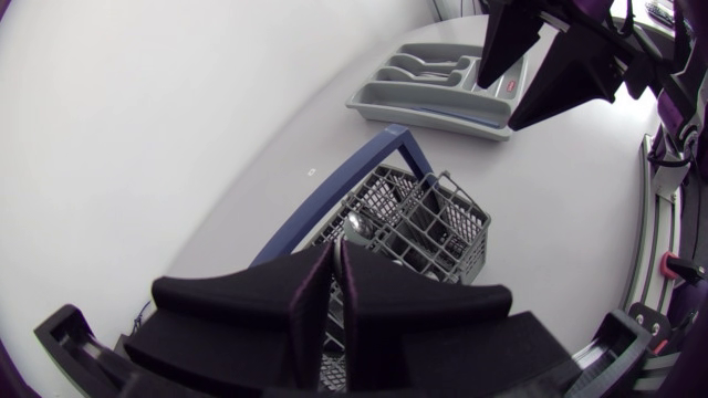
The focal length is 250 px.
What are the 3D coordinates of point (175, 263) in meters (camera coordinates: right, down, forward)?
(-0.529, 0.263, 0.629)

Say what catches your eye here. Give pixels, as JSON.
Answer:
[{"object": "basket", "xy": [444, 226]}]

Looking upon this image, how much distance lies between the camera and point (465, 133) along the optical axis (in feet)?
1.303

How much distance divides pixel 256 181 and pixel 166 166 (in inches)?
10.60

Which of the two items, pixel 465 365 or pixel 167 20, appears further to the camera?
pixel 167 20

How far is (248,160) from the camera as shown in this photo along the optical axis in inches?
28.88

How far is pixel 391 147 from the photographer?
175 millimetres

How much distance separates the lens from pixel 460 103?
1.412 ft

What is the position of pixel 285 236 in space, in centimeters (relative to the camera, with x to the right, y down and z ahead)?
(-3.7, 3.6, 15.5)

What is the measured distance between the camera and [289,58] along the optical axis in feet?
2.318

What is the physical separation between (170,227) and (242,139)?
0.353m

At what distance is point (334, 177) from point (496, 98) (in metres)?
0.368

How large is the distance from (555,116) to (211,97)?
80.5cm

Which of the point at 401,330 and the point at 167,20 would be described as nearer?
the point at 401,330

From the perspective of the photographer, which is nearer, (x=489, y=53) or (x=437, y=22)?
(x=489, y=53)

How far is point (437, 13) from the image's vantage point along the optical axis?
753 millimetres

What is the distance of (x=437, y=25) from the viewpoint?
0.742 metres

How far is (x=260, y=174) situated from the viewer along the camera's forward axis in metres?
0.662
